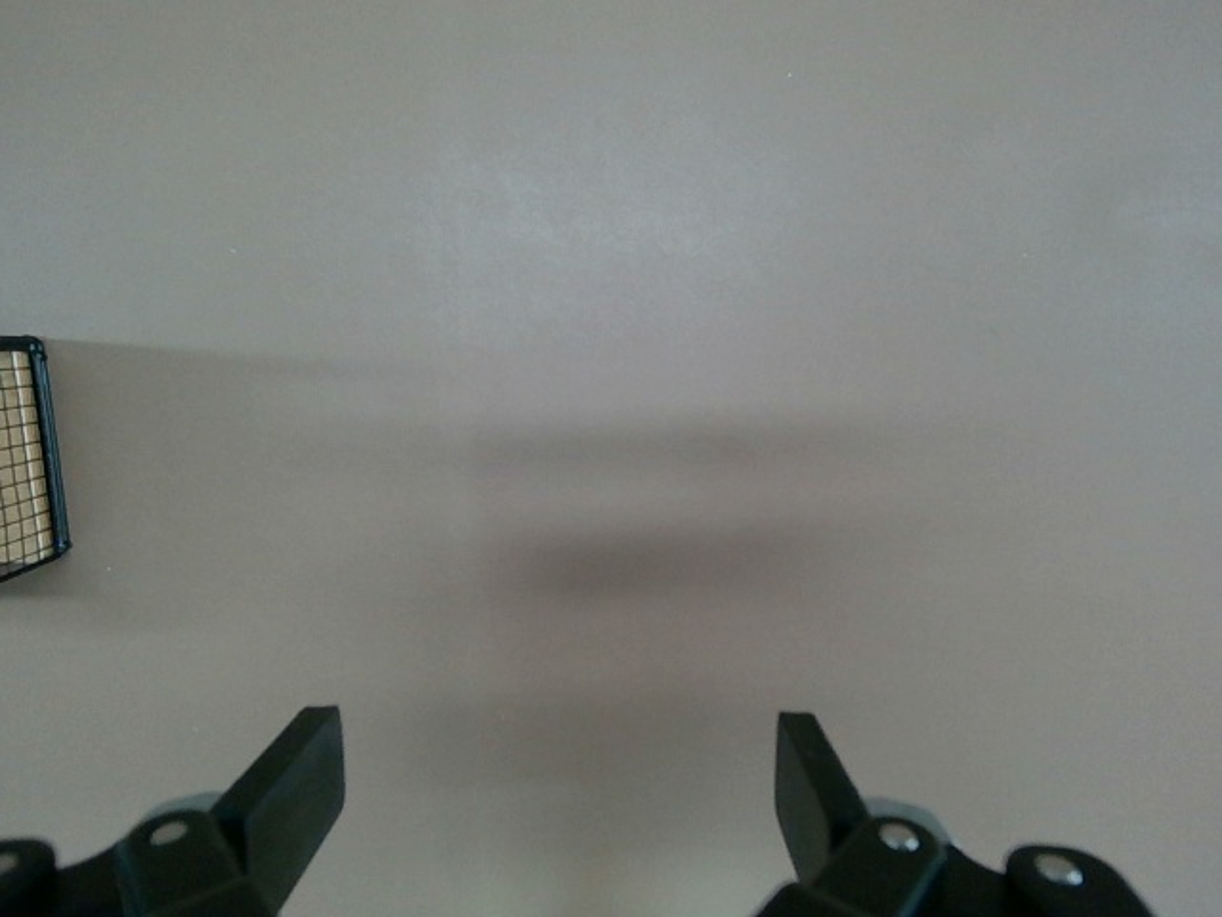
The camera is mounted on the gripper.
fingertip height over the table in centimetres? 36.8
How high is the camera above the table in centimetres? 51.8
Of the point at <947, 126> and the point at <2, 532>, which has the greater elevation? point at <2, 532>
